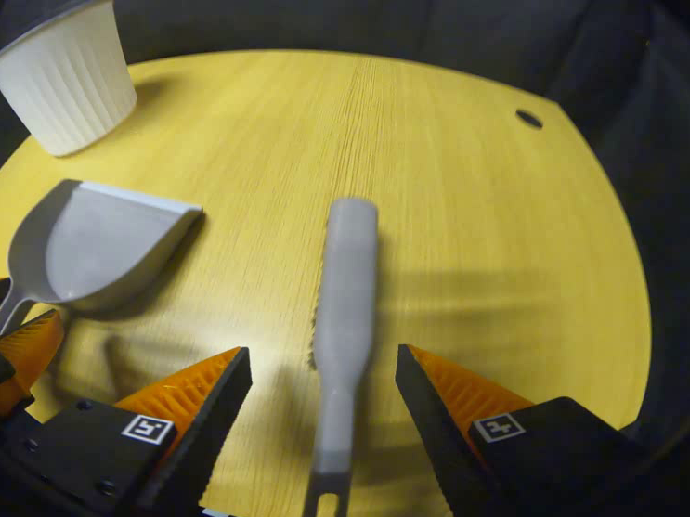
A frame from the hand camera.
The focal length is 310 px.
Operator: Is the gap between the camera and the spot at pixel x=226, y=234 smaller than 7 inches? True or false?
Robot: false
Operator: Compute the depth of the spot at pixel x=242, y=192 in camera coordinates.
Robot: 10.6 inches
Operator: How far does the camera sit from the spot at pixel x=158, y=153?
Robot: 11.3 inches
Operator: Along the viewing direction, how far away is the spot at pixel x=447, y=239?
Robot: 10.5 inches
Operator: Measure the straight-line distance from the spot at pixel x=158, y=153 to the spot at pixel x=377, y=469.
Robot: 16.3 inches
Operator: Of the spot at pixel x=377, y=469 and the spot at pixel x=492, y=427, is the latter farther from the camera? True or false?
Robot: false
